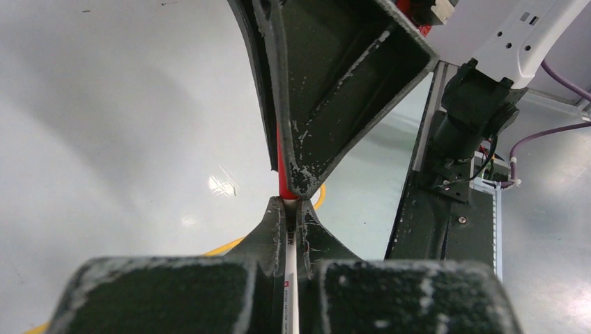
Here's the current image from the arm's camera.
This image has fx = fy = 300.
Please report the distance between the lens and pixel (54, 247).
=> 259 mm
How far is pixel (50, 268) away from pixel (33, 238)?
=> 30 mm
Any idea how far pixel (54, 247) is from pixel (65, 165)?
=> 73 mm
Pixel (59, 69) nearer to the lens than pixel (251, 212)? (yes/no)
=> yes
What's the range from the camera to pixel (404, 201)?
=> 412 mm
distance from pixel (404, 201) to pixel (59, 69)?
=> 406 mm
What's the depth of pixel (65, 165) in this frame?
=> 259 mm
